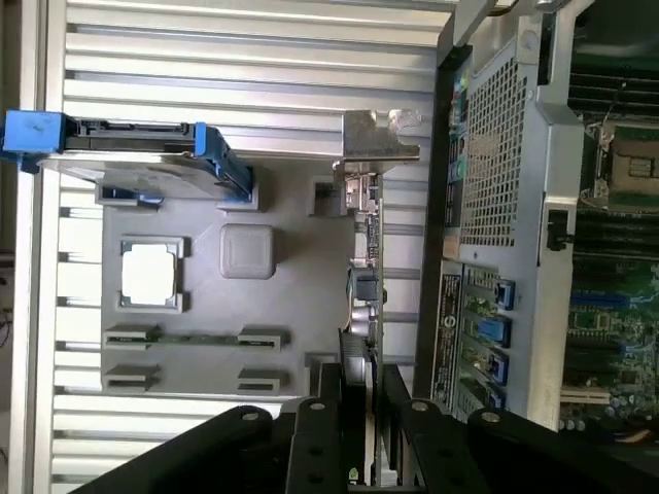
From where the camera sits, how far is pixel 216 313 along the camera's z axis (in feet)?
1.15

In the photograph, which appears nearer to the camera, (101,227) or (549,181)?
(549,181)

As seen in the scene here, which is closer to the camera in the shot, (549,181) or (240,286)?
(549,181)

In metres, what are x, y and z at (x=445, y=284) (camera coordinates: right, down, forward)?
(0.099, 0.028, 0.345)

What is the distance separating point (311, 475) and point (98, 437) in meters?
0.37

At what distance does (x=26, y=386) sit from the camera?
0.35m

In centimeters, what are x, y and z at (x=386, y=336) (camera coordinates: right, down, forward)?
(5.2, 7.5, 36.2)

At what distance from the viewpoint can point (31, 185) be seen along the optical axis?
35.0cm

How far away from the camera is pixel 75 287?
1.164 feet

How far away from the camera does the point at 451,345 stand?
0.35 meters

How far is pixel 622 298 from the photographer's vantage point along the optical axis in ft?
1.12

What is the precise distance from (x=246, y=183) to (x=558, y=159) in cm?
20.1

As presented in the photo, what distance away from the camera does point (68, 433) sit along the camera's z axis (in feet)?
1.19

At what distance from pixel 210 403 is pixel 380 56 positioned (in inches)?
13.46

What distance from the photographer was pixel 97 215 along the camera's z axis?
1.157ft

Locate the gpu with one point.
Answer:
[368,252]

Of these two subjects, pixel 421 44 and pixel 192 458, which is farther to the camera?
pixel 421 44

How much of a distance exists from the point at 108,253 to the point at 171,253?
61 mm
